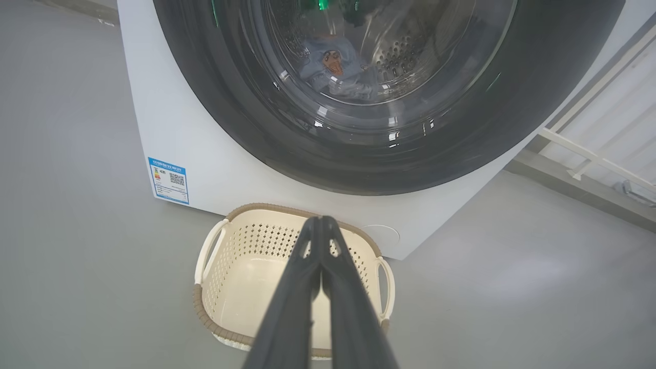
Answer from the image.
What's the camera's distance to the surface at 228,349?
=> 39.0 cm
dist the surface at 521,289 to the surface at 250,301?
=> 76.6 cm
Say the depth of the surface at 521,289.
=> 72.1 cm
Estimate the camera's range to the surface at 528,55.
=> 26.5 cm
